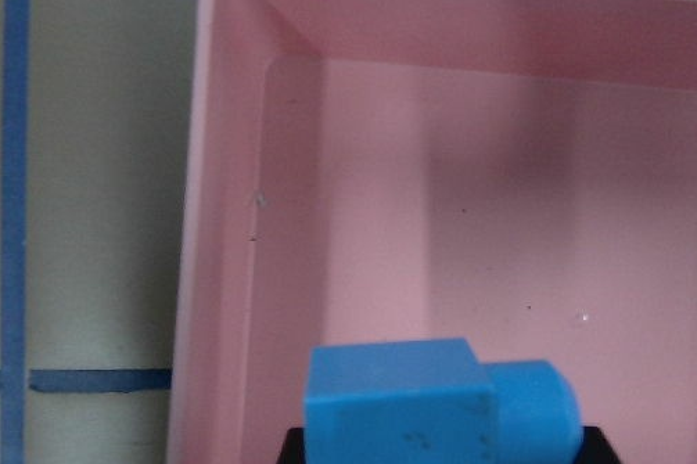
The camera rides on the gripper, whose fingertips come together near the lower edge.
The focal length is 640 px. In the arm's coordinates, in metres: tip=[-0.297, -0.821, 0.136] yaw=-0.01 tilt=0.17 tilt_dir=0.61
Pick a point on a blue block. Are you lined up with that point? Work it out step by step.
Blue block: at (399, 413)
Spot straight below the gripper: (451, 453)
Error right in the image ≈ -0.016 m
Error up in the image ≈ 0.017 m
Image right, in the arm's axes = (cos(yaw), sin(yaw)) = (cos(-0.01), sin(-0.01)) = (1.000, -0.010)
Image up, in the arm's axes = (-sin(yaw), cos(yaw)) = (0.010, 1.000)
Move = error right · image right + error up · image up = -0.016 · (1.000, -0.010) + 0.017 · (0.010, 1.000) = (-0.016, 0.017) m
Goal = tip + move = (-0.297, -0.821) + (-0.016, 0.017) = (-0.313, -0.804) m
Length of the move = √((-0.016)² + 0.017²) = 0.023 m
Lined up (within 0.02 m)? 0.023 ≥ 0.02, so no
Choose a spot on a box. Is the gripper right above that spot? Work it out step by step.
Box: at (578, 172)
Spot straight below the gripper: (451, 453)
Error right in the image ≈ 0.089 m
Error up in the image ≈ 0.078 m
Image right, in the arm's axes = (cos(yaw), sin(yaw)) = (cos(-0.01), sin(-0.01)) = (1.000, -0.010)
Image up, in the arm's axes = (-sin(yaw), cos(yaw)) = (0.010, 1.000)
Move = error right · image right + error up · image up = 0.089 · (1.000, -0.010) + 0.078 · (0.010, 1.000) = (0.090, 0.077) m
Goal = tip + move = (-0.297, -0.821) + (0.090, 0.077) = (-0.207, -0.744) m
Length of the move = √(0.090² + 0.077²) = 0.118 m
Lined up (within 0.02 m)? 0.118 ≥ 0.02, so no
